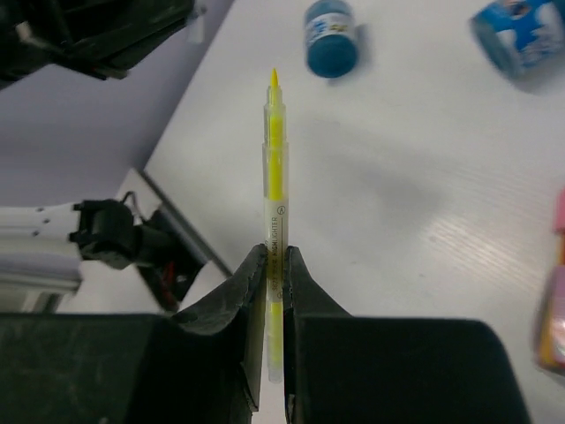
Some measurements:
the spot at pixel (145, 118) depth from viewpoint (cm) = 74.7
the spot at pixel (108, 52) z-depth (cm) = 22.6
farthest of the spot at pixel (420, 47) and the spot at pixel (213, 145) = spot at pixel (213, 145)
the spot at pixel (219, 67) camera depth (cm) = 66.5
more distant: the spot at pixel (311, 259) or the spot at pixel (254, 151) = spot at pixel (254, 151)
